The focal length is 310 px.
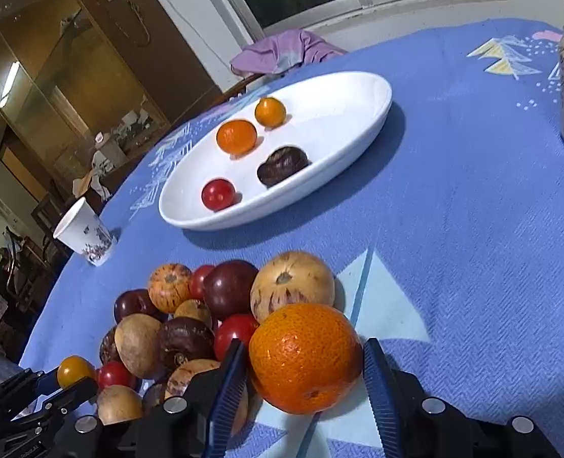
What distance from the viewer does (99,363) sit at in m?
0.245

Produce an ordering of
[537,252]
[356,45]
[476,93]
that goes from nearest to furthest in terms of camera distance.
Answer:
[537,252] < [476,93] < [356,45]

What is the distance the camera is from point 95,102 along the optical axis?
1462 mm

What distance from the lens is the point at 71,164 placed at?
161.9 cm

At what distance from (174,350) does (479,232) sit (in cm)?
18.7

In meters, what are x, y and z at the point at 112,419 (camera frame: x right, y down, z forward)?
(-0.105, 0.108, 0.140)

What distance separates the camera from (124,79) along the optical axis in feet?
3.470

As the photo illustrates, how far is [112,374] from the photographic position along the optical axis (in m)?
0.186

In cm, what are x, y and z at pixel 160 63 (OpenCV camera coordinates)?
(-53.3, -72.9, 114.9)

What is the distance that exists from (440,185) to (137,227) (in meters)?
0.381

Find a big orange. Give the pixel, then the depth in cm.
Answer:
(304, 358), 9.9 cm

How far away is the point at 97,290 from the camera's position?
349 millimetres

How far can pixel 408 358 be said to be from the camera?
123mm

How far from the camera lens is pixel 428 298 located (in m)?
0.141

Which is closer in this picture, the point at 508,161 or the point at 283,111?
the point at 508,161

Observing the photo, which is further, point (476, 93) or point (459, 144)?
point (476, 93)

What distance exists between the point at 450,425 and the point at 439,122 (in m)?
0.248

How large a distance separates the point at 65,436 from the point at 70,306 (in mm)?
406
